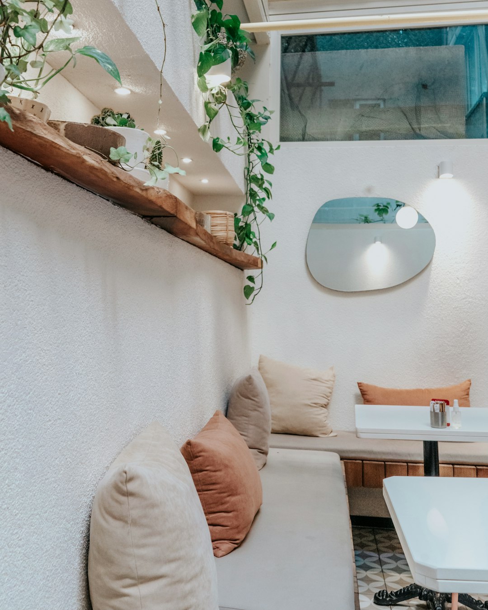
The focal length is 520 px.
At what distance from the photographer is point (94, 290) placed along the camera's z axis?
130 centimetres

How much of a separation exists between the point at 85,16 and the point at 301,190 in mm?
2728

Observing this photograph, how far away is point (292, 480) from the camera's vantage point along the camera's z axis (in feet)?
8.30

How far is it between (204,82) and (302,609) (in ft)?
5.91

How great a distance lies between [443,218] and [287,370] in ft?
4.99

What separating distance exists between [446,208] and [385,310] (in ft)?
2.69

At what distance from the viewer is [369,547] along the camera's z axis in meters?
3.03

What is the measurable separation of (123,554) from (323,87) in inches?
141

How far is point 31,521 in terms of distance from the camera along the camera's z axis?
3.30 feet

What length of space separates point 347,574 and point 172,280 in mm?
1178

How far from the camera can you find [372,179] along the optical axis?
3711 millimetres

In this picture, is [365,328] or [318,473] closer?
[318,473]

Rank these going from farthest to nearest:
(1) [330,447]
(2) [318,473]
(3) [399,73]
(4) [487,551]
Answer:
(3) [399,73]
(1) [330,447]
(2) [318,473]
(4) [487,551]

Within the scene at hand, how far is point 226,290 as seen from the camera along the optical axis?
302cm

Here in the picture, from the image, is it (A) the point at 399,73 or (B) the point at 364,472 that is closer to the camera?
(B) the point at 364,472

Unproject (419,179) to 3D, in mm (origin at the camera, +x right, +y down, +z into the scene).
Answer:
(1233, -878, 3645)

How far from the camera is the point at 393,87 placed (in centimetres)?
378

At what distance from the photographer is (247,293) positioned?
11.6 feet

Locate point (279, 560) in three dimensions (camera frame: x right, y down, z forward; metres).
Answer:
(0.12, 0.86, 1.74)

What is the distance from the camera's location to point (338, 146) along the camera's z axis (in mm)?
3781

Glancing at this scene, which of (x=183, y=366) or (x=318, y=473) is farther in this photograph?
(x=318, y=473)

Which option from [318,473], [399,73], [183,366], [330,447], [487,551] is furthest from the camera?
[399,73]

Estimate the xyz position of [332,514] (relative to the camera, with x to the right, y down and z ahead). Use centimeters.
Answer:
(37, 87, 214)
